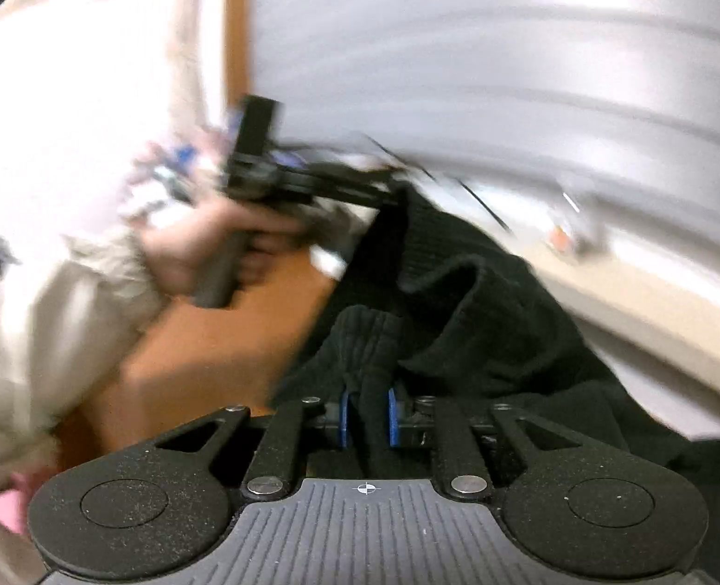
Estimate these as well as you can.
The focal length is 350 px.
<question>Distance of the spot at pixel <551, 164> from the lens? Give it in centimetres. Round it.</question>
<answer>37 centimetres</answer>
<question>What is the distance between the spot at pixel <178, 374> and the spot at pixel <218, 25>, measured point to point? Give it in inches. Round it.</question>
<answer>51 inches</answer>
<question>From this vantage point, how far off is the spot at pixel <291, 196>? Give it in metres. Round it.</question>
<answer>0.28 metres</answer>
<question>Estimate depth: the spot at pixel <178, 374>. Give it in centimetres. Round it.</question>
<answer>37 centimetres</answer>
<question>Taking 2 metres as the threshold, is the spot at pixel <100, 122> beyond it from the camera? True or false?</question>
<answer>false</answer>
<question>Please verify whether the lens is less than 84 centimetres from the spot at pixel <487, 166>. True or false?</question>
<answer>true</answer>
